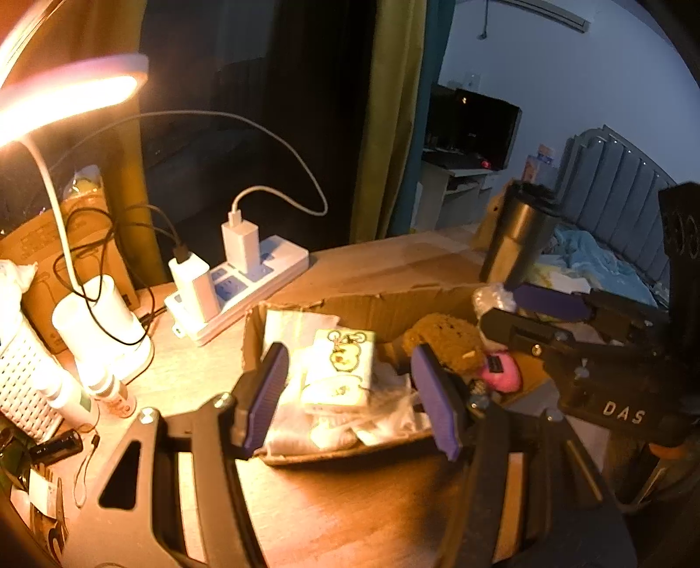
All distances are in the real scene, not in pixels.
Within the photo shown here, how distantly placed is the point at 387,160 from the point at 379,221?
0.815ft

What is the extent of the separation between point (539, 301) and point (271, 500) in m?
0.24

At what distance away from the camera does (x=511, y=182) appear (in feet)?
0.98

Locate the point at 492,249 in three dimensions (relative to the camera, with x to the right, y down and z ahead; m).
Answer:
(0.207, -0.048, 0.341)

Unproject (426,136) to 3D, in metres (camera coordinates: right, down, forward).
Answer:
(0.434, -0.808, 1.273)

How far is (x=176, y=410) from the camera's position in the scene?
189mm

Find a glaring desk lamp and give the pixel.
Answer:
(66, 94)

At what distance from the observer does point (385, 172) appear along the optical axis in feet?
2.68

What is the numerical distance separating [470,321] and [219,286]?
0.30 m

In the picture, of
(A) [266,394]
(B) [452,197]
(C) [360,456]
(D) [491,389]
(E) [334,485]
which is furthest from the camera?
(B) [452,197]

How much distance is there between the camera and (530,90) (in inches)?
45.08

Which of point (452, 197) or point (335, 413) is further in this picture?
point (452, 197)

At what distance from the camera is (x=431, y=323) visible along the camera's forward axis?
9.15 inches

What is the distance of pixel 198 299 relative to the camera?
224mm

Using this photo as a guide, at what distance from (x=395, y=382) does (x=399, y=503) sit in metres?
0.11

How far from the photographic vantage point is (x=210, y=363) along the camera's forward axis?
0.24 m

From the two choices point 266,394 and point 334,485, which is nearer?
point 266,394

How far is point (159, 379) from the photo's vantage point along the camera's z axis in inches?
8.17
